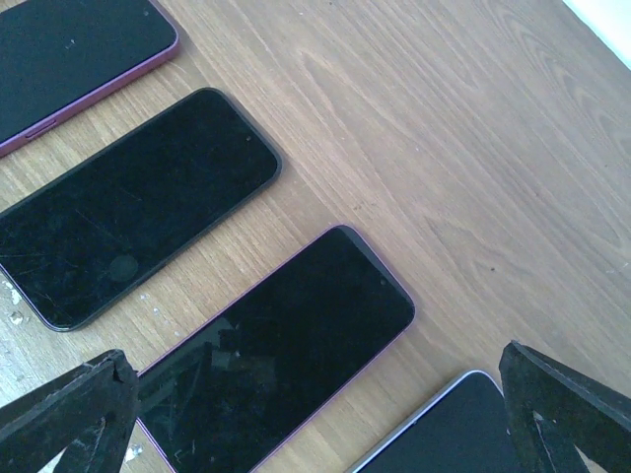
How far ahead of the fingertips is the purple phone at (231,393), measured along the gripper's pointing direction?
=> 6.5cm.
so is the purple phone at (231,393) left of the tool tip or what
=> Yes.
